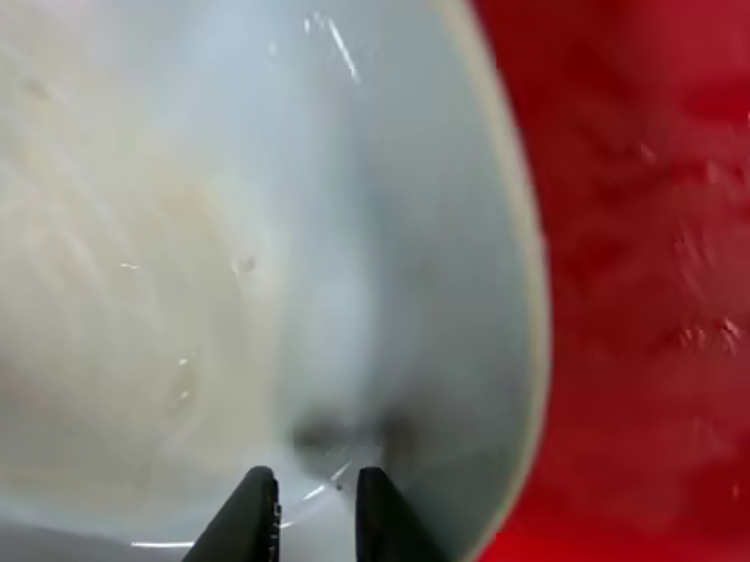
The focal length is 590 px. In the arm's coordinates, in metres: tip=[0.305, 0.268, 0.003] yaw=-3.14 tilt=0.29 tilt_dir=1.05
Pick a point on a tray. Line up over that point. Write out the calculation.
Tray: pixel (723, 225)
Spot straight below the gripper: (327, 428)
Offset right in the picture ≈ 0.046 m
Offset up in the picture ≈ 0.049 m
Picture right, in the arm's axes = (cos(yaw), sin(yaw)) = (cos(-3.14), sin(-3.14)) = (-1.000, -0.002)
Picture up, in the arm's axes = (-sin(yaw), cos(yaw)) = (0.002, -1.000)
Move = offset right × picture right + offset up × picture up = 0.046 × (-1.000, -0.002) + 0.049 × (0.002, -1.000) = (-0.046, -0.049) m
Target = tip + move = (0.305, 0.268) + (-0.046, -0.049) = (0.259, 0.219) m
Distance to move = √((-0.046)² + (-0.049)²) = 0.067 m
Lined up before the move (within 0.02 m)? 0.067 ≥ 0.02, so no
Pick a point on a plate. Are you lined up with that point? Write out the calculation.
Plate: pixel (69, 242)
Spot straight below the gripper: (327, 428)
Offset right in the picture ≈ -0.042 m
Offset up in the picture ≈ 0.032 m
Picture right, in the arm's axes = (cos(yaw), sin(yaw)) = (cos(-3.14), sin(-3.14)) = (-1.000, -0.002)
Picture up, in the arm's axes = (-sin(yaw), cos(yaw)) = (0.002, -1.000)
Move = offset right × picture right + offset up × picture up = -0.042 × (-1.000, -0.002) + 0.032 × (0.002, -1.000) = (0.042, -0.032) m
Target = tip + move = (0.305, 0.268) + (0.042, -0.032) = (0.347, 0.236) m
Distance to move = √(0.042² + (-0.032)²) = 0.053 m
Lined up (within 0.02 m)? 0.053 ≥ 0.02, so no
